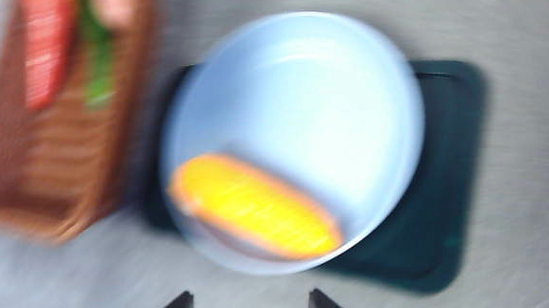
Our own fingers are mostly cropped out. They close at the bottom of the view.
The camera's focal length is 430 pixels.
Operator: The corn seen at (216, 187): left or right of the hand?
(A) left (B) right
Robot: A
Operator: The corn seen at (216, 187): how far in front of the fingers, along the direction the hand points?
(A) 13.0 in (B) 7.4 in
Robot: B
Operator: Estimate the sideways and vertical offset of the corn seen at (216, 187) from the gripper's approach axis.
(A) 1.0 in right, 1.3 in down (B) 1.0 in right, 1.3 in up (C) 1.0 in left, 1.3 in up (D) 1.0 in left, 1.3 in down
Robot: D
